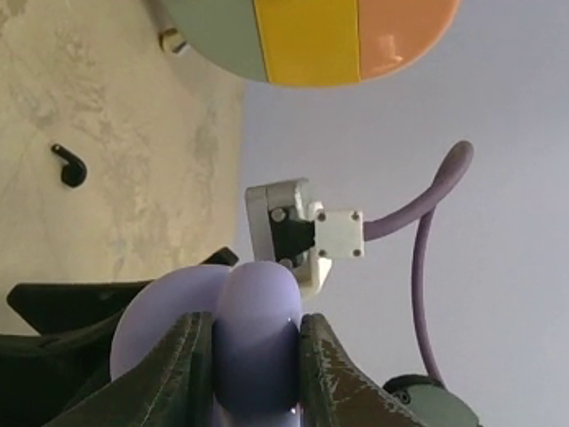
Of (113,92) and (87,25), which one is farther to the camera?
(113,92)

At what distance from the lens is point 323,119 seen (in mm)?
858

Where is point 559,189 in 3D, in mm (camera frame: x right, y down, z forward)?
(348, -30, 800)

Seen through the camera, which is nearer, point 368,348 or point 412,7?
point 412,7

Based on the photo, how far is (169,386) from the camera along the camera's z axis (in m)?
0.096

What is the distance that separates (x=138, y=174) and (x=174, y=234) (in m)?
0.102

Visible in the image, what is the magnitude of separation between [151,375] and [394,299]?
0.737 metres

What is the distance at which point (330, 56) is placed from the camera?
52.7 cm

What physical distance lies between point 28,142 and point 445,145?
1.913 feet

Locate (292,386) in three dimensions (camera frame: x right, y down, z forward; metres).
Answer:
(0.002, 0.038, 0.140)

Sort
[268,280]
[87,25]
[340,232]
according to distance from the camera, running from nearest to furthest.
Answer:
[268,280], [340,232], [87,25]

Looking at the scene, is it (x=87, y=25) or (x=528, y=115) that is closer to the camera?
(x=87, y=25)

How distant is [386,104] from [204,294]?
2.364 ft

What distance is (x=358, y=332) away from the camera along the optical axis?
0.818 m

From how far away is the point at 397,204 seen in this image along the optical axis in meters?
0.829

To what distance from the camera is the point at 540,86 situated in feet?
2.686

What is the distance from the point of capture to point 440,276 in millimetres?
811

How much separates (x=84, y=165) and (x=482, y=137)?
567mm

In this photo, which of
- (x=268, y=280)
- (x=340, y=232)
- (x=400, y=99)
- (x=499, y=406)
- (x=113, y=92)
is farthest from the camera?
(x=400, y=99)

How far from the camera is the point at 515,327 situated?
789 millimetres

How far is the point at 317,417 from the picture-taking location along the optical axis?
0.086 meters

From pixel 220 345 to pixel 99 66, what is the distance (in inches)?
14.12

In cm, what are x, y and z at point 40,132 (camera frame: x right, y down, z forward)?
(-14.6, -4.9, 38.2)
